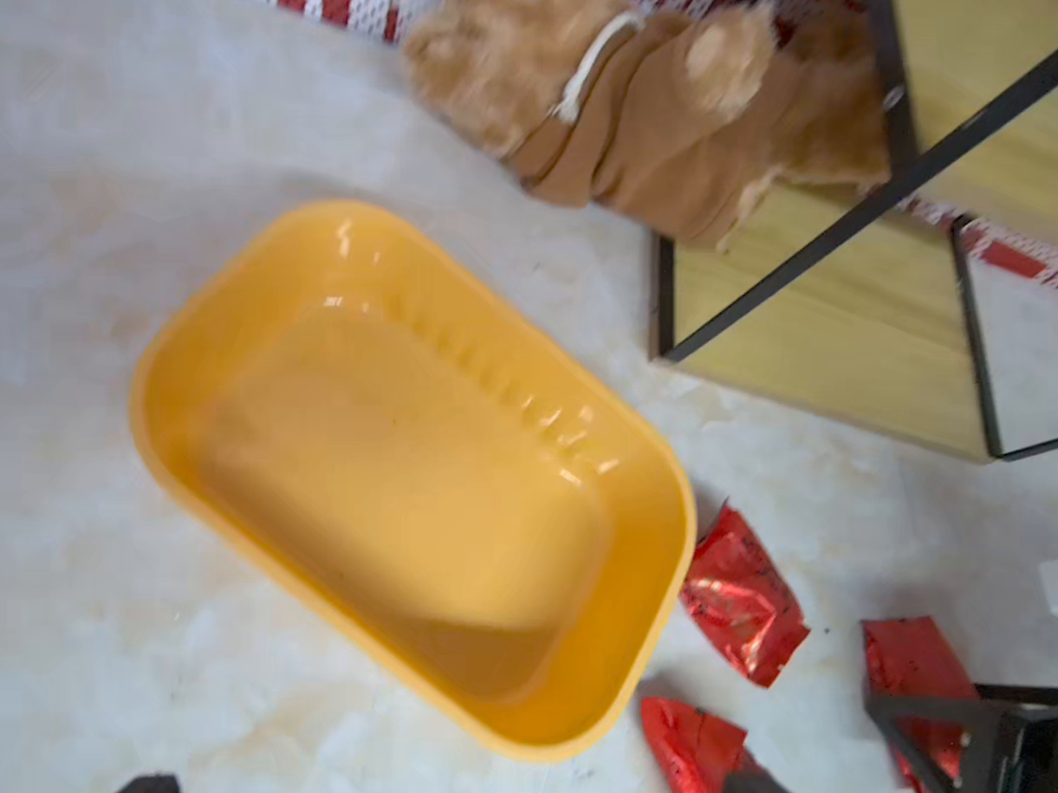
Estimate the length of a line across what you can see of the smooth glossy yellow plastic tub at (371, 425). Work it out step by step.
Actual size ≈ 24.3 cm
Opposite edges: (204, 288), (648, 654)
Size in pixels = √((648 − 204)² + (654 − 288)²) = 575 px
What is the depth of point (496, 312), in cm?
29.2
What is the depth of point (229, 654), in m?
0.273
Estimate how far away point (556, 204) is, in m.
0.383
